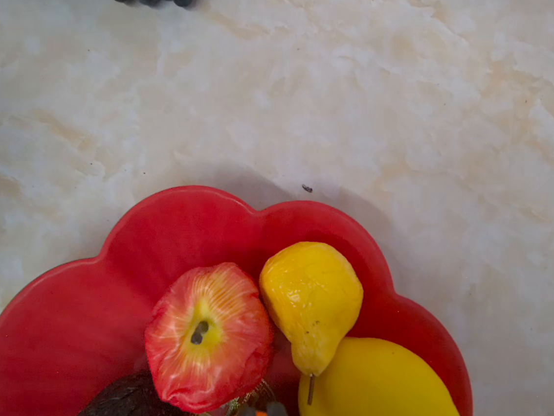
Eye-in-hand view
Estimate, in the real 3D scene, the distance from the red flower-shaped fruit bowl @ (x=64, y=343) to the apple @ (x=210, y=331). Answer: 8.7 centimeters or so.
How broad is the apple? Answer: 6.0 centimeters
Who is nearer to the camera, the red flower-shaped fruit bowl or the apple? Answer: The apple is nearer.
